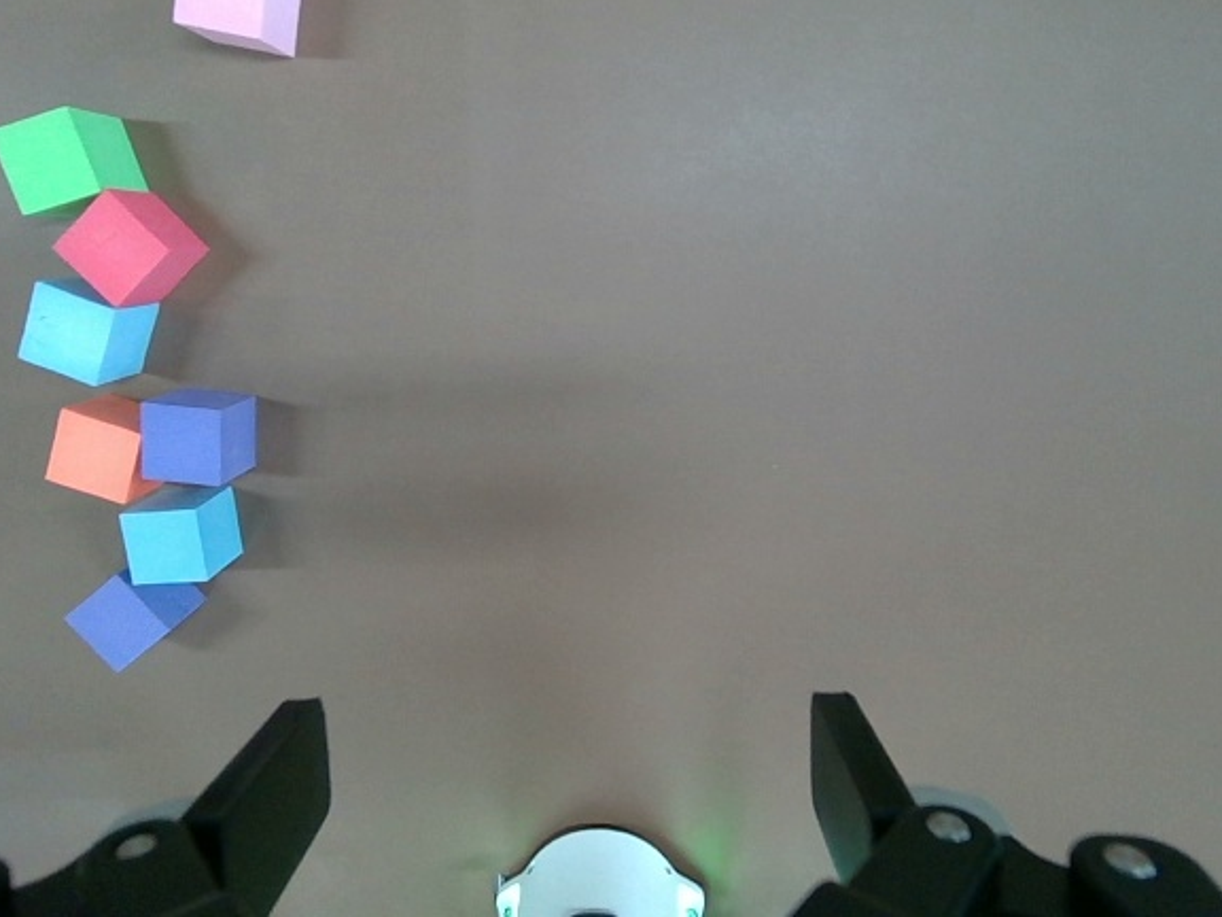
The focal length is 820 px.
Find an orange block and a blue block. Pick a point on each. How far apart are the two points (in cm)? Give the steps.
Orange block: pixel (98, 444), depth ≈ 61.3 cm
Blue block: pixel (94, 342), depth ≈ 59.8 cm
Offset across the image ≈ 7.6 cm
Depth offset = 61.3 - 59.8 = 1.5 cm
Distance = sqrt(offset across the image^2 + depth offset^2) = sqrt(7.6^2 + 1.5^2) = 7.7 cm
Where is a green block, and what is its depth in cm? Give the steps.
Location: (64, 153)
Opposite edges: (52, 111), (82, 204)
Span in pixels = sqrt((82 - 52)^2 + (204 - 111)^2) = 98 px
Real span ≈ 6.4 cm
Distance = focal length * real span / span in pixels = 820 * 6.4 / 98 = 53.6 cm
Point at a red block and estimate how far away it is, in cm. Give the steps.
Location: (132, 247)
Opposite edges: (93, 287), (169, 207)
Span in pixels = sqrt((169 - 93)^2 + (287 - 207)^2) = 110 px
Real span ≈ 8.1 cm
Distance = focal length * real span / span in pixels = 820 * 8.1 / 110 = 60.4 cm
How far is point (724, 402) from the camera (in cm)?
65.7
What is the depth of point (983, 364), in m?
0.65
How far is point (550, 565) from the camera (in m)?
0.69
